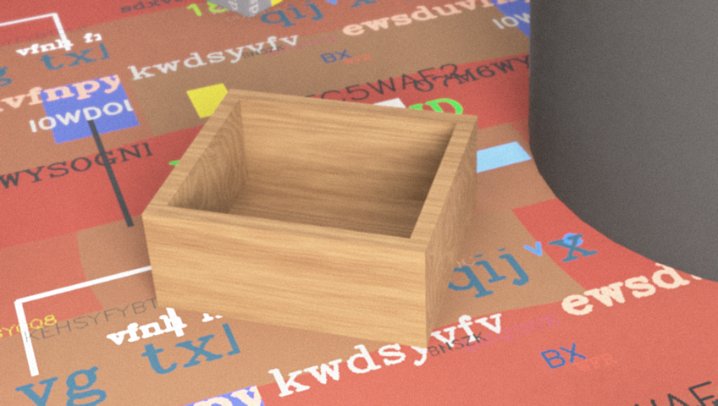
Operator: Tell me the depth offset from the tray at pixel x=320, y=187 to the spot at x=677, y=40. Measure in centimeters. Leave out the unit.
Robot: -9.1
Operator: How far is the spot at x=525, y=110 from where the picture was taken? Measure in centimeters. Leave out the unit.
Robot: 51.6
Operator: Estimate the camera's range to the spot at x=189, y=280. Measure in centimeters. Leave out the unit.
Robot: 41.3
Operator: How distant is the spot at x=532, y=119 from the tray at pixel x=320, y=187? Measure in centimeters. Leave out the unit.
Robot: 8.5
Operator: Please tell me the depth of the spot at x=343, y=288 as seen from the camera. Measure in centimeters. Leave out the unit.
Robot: 39.6
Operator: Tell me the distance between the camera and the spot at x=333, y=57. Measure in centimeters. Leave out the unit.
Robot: 56.0
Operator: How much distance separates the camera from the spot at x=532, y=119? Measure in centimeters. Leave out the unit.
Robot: 47.9
